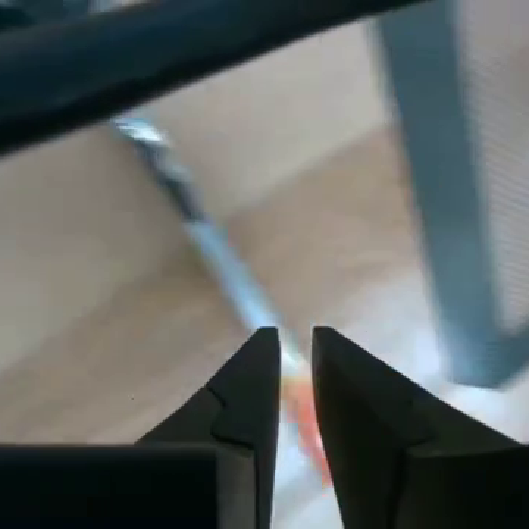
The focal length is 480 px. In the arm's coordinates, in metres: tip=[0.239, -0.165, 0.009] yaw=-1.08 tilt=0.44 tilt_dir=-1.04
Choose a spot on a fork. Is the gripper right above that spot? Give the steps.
Fork: at (206, 244)
Where the gripper would land: (263, 321)
Error right in the picture ≈ -0.015 m
Error up in the picture ≈ 0.023 m
Picture right, in the arm's axes = (cos(yaw), sin(yaw)) = (cos(-1.08), sin(-1.08)) = (0.471, -0.882)
Picture up, in the arm's axes = (-sin(yaw), cos(yaw)) = (0.882, 0.471)
Move = error right · picture right + error up · picture up = -0.015 · (0.471, -0.882) + 0.023 · (0.882, 0.471) = (0.013, 0.024) m
Target = tip + move = (0.239, -0.165) + (0.013, 0.024) = (0.252, -0.141) m
Length of the move = √(0.013² + 0.024²) = 0.027 m
Lined up (within 0.02 m)? 0.027 ≥ 0.02, so no
